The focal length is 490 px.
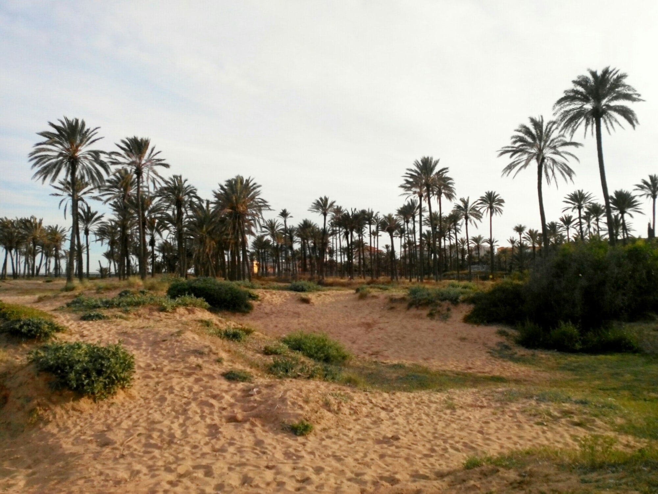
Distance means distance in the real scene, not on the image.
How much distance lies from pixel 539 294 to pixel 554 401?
1475cm

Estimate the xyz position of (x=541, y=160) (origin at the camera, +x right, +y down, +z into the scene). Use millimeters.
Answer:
(14852, -6063, 34375)

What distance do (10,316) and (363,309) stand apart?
19.2 metres

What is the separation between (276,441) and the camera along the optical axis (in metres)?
7.38

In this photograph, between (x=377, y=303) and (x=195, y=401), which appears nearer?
(x=195, y=401)

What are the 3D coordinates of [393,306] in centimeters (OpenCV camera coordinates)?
(362, 334, 2767)

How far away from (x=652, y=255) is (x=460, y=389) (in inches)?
654

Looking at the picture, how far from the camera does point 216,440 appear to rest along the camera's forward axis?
7.34 m

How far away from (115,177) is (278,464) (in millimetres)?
38967

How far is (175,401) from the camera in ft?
28.5

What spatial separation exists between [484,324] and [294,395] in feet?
56.2

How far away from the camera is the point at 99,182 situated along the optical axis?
3500 centimetres

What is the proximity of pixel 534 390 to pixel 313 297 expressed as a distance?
19291 mm

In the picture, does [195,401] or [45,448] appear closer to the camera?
[45,448]

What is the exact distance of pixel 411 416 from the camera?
9141 mm

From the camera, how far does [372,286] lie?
3688 cm

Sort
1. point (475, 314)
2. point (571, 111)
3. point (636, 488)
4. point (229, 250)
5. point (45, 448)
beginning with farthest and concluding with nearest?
point (229, 250)
point (571, 111)
point (475, 314)
point (45, 448)
point (636, 488)

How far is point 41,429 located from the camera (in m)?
7.53

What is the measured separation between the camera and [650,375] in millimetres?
14500

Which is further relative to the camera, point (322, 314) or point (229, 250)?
point (229, 250)

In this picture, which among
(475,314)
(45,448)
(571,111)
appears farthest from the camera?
(571,111)

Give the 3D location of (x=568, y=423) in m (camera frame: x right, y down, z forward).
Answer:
(4.16, 3.06, 8.55)

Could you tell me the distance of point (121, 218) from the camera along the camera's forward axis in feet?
142
